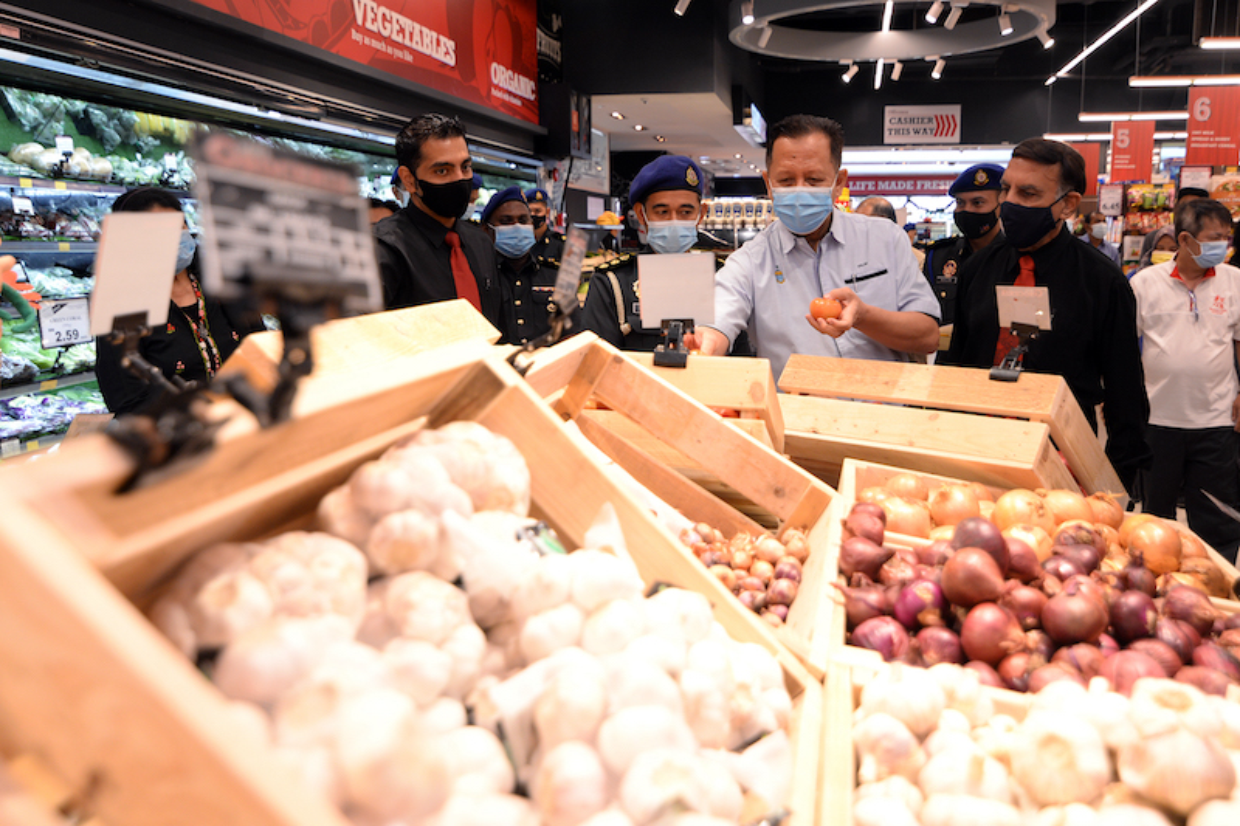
Distance of the police officer in uniform @ (x=664, y=234) from the lens?
(A) 2.05 meters
(B) 3.69 meters
(C) 6.65 meters
Answer:
(A)
Judging by the image, how wide do you think the man wearing eyeglasses @ (x=1073, y=299) is?
(A) 1.16 meters
(B) 0.70 meters
(C) 0.43 meters
Answer:
(C)
distance the wooden produce bin @ (x=966, y=402) and the red necktie @ (x=1008, y=332)
(A) 0.46 meters
(B) 1.28 meters
(C) 0.65 meters
(D) 0.91 meters
Answer:
(A)
